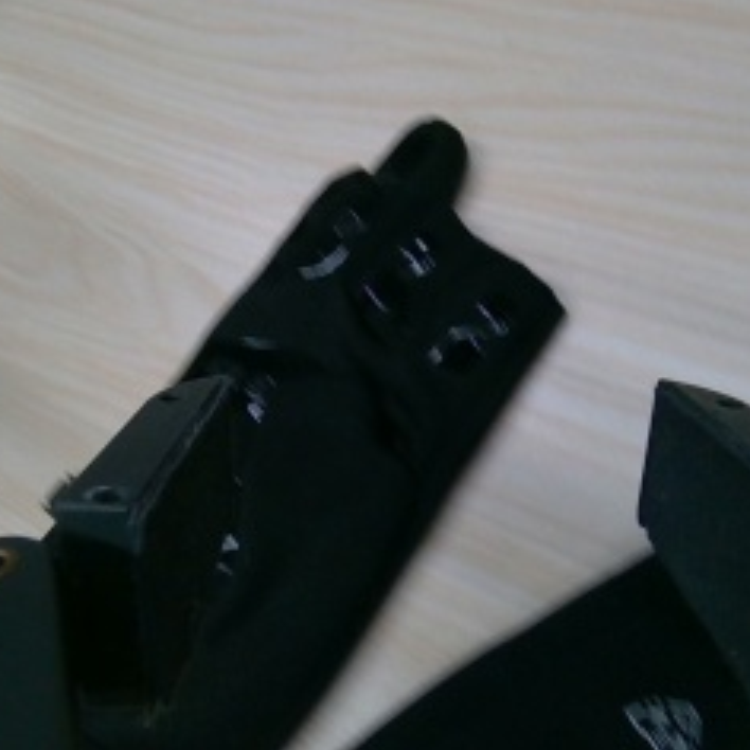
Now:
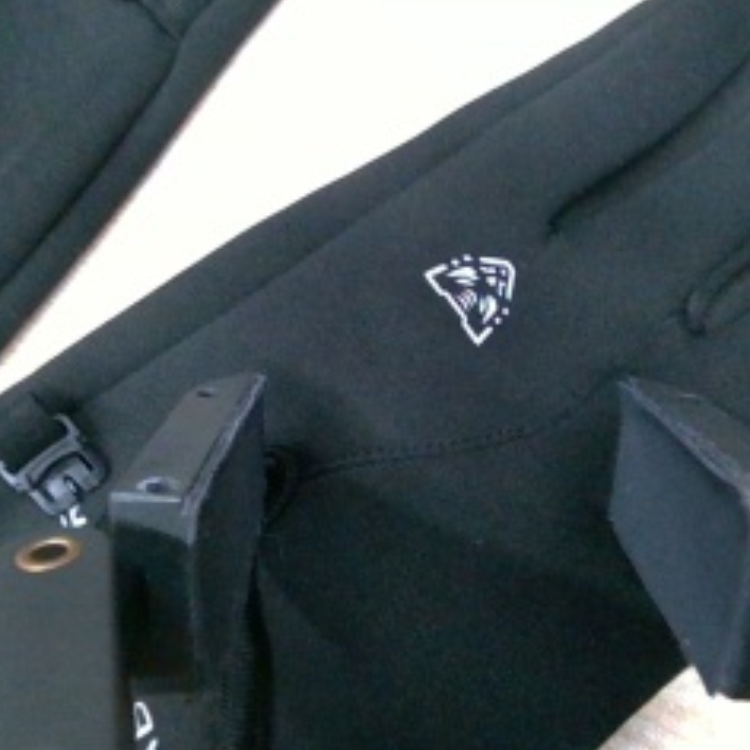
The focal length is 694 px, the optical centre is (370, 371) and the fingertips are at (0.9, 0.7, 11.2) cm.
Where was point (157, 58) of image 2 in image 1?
[407, 494]
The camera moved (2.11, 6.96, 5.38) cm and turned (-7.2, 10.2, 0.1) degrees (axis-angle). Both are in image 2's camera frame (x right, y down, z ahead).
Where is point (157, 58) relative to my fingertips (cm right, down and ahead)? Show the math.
In image 1: (407, 494)
Lens distortion: small
With the camera's turn undone = (407, 494) rotated by (7.2, -10.2, -0.1) degrees = (283, 406)
Shift in y = 406 - 58 = 348 px
Pixels from centre = 406 - 371 = 35 px
Depth = (focal length * move down - pixels from centre * move ahead) / shift = (694 * 6.96 - 35 * 5.38) / 348 = (4830.24 - 188.3) / 348 = 4641.94 / 348 = 13.3 cm
Right of the camera = (x - centre x) * depth / focal length = (157 - 370) * 13.3 / 694 = -4.1 cm
Down from the camera = (y - centre y) * depth / focal length = (58 - 371) * 13.3 / 694 = -6.0 cm
From the fingertips = (right, down, depth) - fingertips = (-4.1, -6.0, 13.3) - (0.9, 0.7, 11.2) = (-5.0, -6.7, 2.1) cm
Is that point where the fingertips would close? no
